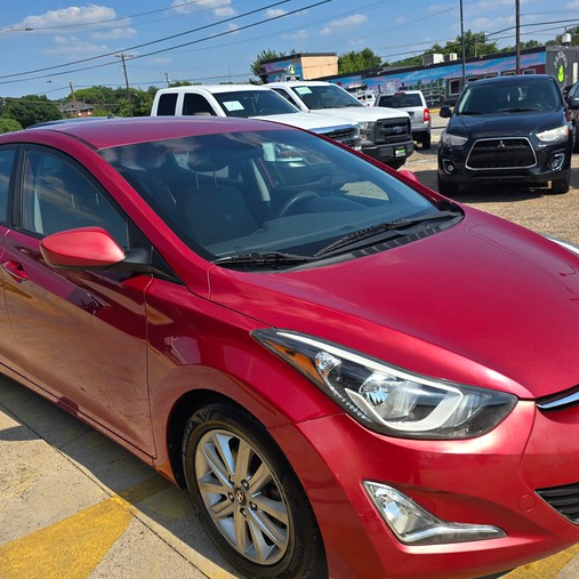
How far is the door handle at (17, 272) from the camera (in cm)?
261.4
